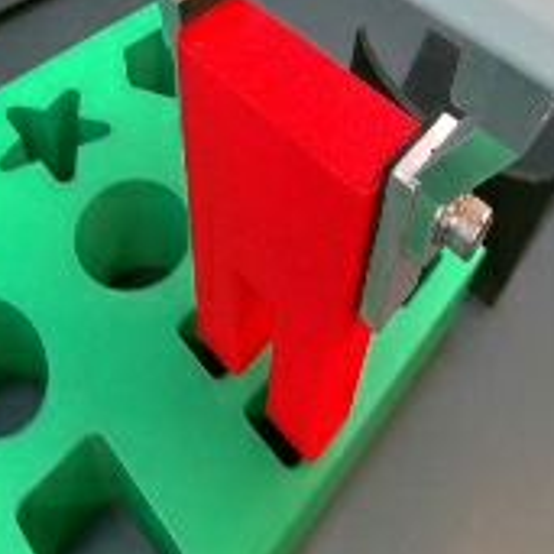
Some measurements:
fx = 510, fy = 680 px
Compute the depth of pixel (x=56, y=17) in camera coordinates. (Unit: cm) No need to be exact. 39 centimeters
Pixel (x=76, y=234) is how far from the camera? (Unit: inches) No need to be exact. 9 inches
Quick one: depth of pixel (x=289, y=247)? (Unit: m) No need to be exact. 0.13 meters
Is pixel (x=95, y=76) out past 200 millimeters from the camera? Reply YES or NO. YES
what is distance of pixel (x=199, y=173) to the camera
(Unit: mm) 148 millimeters
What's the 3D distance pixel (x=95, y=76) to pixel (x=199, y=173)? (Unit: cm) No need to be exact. 16 centimeters
